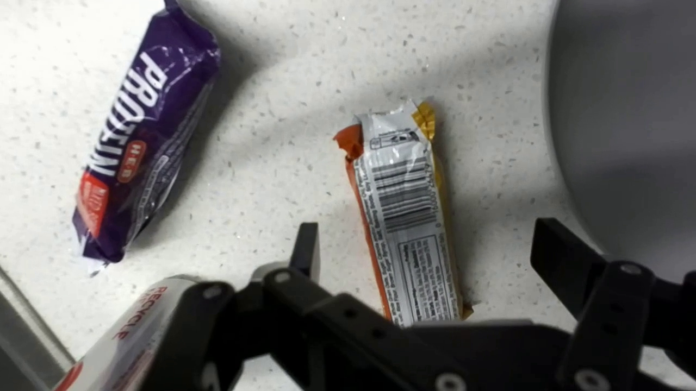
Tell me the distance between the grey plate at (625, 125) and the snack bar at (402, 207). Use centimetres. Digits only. 10.5
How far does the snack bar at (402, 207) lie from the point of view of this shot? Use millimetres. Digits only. 185
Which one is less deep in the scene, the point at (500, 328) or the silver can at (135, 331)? point at (500, 328)
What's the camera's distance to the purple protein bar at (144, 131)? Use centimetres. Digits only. 17.0
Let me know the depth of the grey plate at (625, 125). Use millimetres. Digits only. 178
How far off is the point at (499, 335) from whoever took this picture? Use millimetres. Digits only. 94
